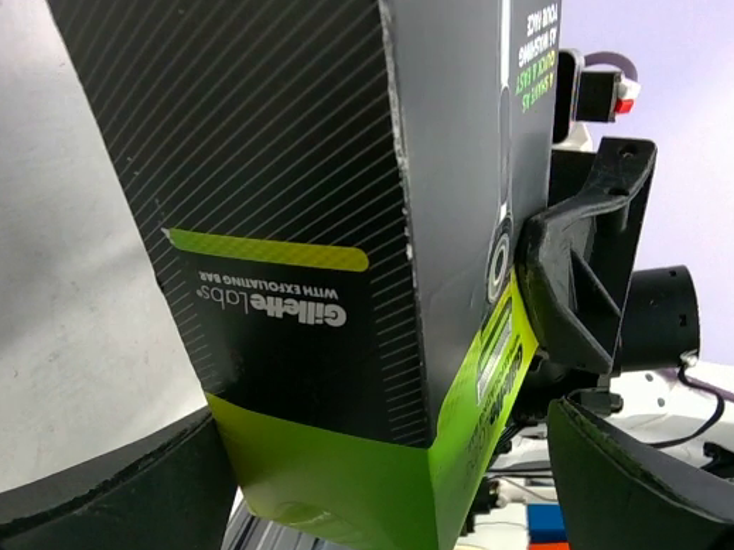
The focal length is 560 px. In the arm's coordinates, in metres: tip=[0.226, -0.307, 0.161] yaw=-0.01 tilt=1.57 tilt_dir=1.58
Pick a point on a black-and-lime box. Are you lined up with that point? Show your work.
Black-and-lime box: pixel (331, 160)
Spot straight below the gripper: (399, 406)
Error right in the image: about -0.083 m
Error up in the image: about -0.016 m, ignoring height (the point only appears above the landing spot because of the viewpoint)
Image right, in the arm's axes = (cos(yaw), sin(yaw)) = (cos(-0.01), sin(-0.01)) = (1.000, -0.010)
Image up, in the arm's axes = (-sin(yaw), cos(yaw)) = (0.010, 1.000)
Move = error right * image right + error up * image up = -0.083 * (1.000, -0.010) + (-0.016) * (0.010, 1.000) = (-0.083, -0.015) m
Goal = tip + move = (0.226, -0.307) + (-0.083, -0.015) = (0.143, -0.322) m
Distance to move = sqrt((-0.083)^2 + (-0.015)^2) = 0.084 m
Lined up (within 0.02 m)? 0.084 >= 0.02, so no
